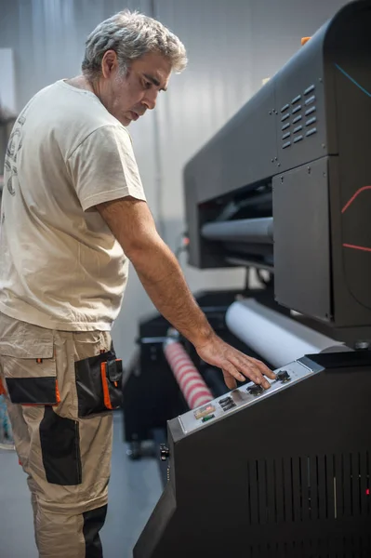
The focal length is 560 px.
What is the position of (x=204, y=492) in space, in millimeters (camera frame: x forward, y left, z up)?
(1041, -34, -395)

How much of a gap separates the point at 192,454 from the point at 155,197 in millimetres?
2535

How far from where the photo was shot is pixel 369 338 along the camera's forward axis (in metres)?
0.94

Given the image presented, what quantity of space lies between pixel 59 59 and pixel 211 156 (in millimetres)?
1775

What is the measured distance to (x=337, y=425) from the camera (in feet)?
3.34

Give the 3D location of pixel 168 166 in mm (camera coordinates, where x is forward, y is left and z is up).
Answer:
(3428, 102, 689)

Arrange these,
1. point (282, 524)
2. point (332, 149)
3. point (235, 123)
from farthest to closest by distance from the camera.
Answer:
point (235, 123), point (282, 524), point (332, 149)

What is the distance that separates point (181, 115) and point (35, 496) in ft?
8.33

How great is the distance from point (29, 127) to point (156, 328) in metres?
1.69

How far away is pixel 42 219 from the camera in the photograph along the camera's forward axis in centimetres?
130

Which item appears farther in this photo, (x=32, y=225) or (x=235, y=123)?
(x=235, y=123)

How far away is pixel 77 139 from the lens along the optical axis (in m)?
1.19

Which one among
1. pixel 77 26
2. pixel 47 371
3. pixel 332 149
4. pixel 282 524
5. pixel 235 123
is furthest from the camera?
pixel 77 26

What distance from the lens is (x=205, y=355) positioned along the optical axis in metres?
1.23

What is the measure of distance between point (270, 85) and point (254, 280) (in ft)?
8.07

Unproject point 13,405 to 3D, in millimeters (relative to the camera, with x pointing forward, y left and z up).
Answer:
(1402, 429, -314)

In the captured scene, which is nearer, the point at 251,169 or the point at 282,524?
the point at 282,524

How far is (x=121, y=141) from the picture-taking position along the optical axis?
3.90ft

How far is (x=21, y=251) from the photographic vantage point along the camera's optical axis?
1.31 m

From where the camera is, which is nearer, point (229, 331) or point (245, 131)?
point (245, 131)

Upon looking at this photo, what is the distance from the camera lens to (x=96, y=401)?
1.32 metres

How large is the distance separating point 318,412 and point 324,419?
20mm

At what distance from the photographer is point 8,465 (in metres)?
2.60
